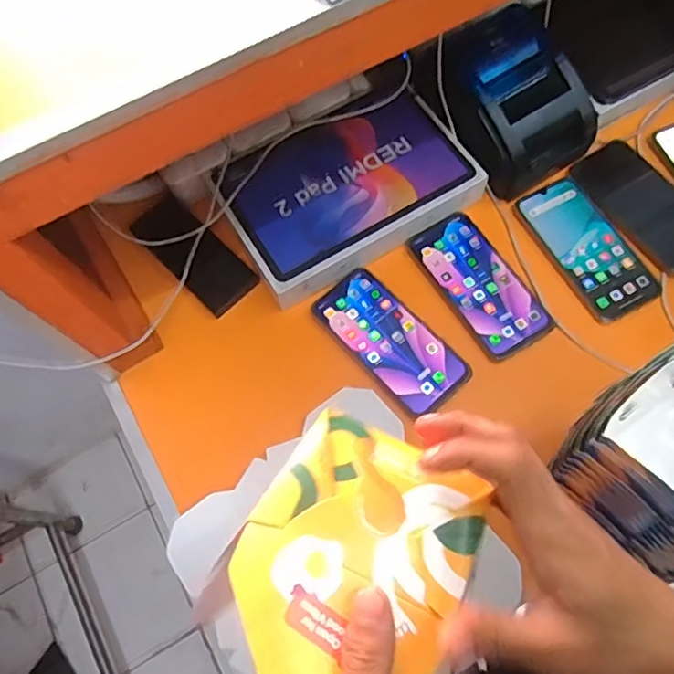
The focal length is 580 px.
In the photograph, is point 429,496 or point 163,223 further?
point 163,223

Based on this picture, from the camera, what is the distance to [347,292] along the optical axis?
0.627 meters

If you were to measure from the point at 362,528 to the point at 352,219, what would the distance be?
0.430 metres

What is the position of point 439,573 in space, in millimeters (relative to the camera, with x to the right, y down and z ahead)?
(44, 102, 249)

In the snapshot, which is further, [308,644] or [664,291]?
[664,291]

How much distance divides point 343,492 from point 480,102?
513 mm

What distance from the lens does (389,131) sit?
2.176ft

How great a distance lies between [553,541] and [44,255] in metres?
0.410

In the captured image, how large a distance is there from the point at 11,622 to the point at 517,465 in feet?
5.220

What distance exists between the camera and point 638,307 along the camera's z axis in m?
0.604

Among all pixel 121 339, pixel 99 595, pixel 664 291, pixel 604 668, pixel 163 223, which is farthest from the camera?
pixel 99 595

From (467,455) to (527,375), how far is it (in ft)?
1.207

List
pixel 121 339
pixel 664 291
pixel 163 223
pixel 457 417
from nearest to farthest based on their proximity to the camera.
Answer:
1. pixel 457 417
2. pixel 121 339
3. pixel 664 291
4. pixel 163 223

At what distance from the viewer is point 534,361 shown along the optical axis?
0.595 meters

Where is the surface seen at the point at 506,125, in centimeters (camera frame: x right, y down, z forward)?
(17.9, -22.3, 61.0)

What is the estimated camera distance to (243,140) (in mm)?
663

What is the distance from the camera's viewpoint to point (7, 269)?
41.8cm

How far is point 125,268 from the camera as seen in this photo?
65.9cm

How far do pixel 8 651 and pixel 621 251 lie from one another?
62.71 inches

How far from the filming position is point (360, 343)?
1.986 ft

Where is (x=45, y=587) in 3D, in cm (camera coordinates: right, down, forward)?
(-71.7, 61.6, 141.8)

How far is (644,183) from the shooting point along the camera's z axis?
661mm

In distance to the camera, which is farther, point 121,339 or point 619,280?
point 619,280
